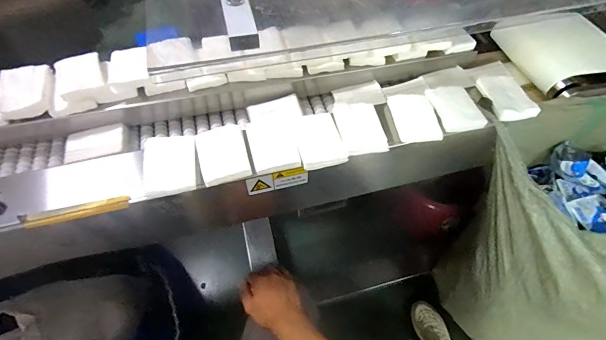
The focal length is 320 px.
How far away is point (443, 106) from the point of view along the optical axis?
23.18 inches

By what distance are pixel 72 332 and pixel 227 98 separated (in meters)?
0.58

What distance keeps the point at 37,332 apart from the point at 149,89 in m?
0.53

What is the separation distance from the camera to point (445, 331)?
1170 millimetres

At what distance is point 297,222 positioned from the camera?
1.34 metres

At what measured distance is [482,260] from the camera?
83.6 centimetres

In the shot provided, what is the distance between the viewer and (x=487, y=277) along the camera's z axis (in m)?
0.84

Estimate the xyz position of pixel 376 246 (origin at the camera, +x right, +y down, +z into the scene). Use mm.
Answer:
(314, 331, 1389)

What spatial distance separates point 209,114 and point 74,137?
0.796 feet

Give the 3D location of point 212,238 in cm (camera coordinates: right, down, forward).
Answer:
(-38.5, 29.2, 137.3)

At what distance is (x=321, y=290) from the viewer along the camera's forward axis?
4.437ft

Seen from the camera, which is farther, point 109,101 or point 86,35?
point 86,35

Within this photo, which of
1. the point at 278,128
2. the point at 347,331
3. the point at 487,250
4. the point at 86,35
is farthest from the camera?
the point at 347,331

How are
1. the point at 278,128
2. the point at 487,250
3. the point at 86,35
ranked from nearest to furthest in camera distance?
the point at 278,128 → the point at 487,250 → the point at 86,35

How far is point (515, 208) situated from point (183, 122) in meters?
0.69

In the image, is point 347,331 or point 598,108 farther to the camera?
point 347,331

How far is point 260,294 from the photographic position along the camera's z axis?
618 mm

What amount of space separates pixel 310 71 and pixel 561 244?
23.67 inches

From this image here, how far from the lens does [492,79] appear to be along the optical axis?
0.62 meters

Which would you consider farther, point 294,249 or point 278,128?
point 294,249

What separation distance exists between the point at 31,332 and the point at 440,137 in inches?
33.77

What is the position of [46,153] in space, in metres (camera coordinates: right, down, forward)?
(-0.469, -0.030, 0.593)

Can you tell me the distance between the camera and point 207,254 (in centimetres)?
135.8
